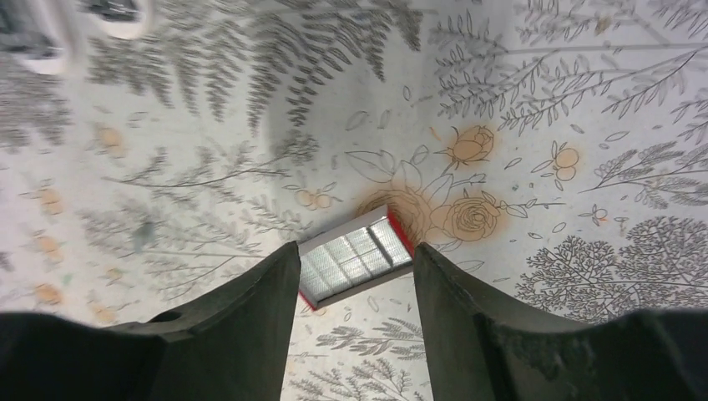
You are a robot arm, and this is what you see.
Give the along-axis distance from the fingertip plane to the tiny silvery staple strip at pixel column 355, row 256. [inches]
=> 0.9 inches
